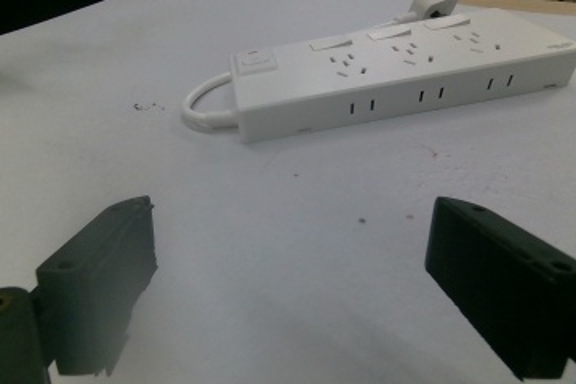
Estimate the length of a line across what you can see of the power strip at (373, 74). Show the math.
Real size: about 20.9 cm
Opposite edges: (236, 99), (571, 40)
Apparent size = sqrt((571 - 236)^2 + (99 - 40)^2) = 340 px
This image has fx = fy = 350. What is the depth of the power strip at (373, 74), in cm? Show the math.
Depth = focal length * real size / apparent size = 350 * 20.9 / 340 = 21.5 cm
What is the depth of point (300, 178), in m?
0.19
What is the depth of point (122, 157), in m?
0.23
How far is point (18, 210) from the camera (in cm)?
20.4
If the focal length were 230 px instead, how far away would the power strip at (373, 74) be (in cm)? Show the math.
Depth = focal length * real size / apparent size = 230 * 20.9 / 340 = 14.1 cm
